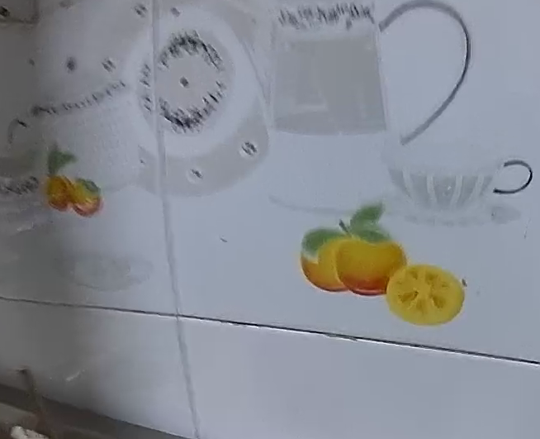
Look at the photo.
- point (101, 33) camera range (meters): 0.345
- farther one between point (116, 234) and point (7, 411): point (7, 411)
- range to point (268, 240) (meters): 0.319
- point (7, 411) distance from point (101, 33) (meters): 0.382
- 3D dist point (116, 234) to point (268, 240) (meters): 0.128
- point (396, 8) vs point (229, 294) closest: point (396, 8)
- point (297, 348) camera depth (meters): 0.326
